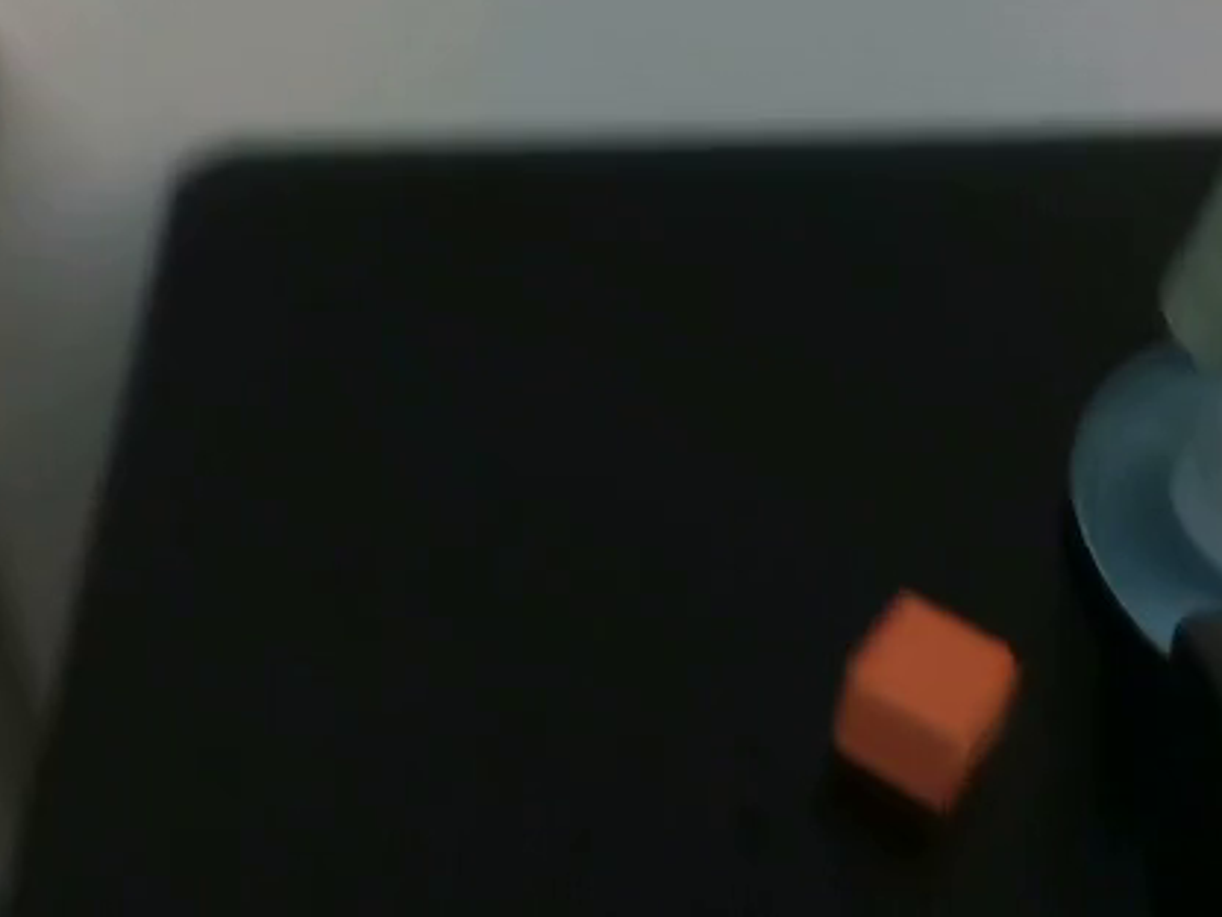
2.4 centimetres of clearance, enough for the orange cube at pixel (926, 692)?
no

